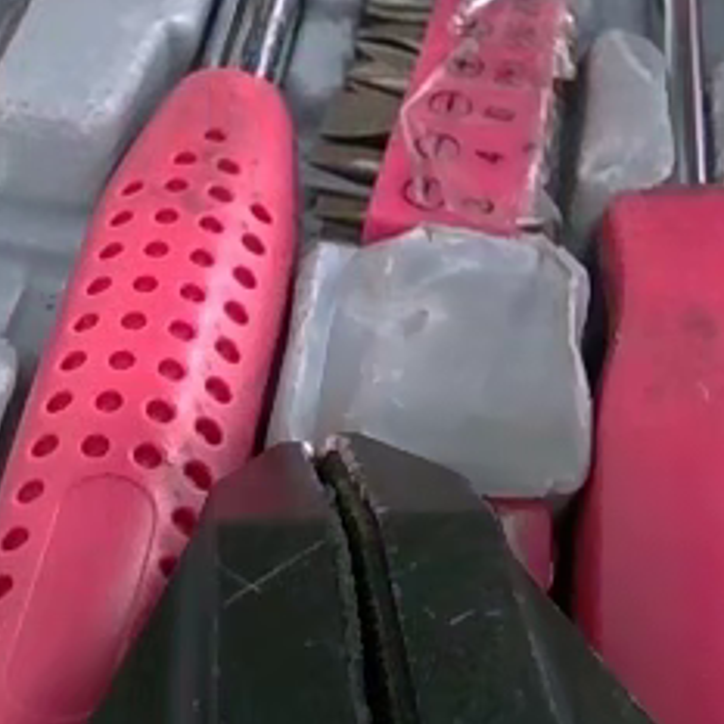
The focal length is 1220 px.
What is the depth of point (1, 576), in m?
0.099
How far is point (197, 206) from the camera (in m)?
0.124
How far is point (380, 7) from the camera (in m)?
0.157
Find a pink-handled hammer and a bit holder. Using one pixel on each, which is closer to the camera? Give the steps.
Pink-handled hammer: pixel (116, 483), depth ≈ 10.5 cm
Bit holder: pixel (473, 113), depth ≈ 13.9 cm
Depths: 10.5 < 13.9
Closer: pink-handled hammer
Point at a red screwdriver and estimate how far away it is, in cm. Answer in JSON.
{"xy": [716, 517], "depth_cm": 10.4}
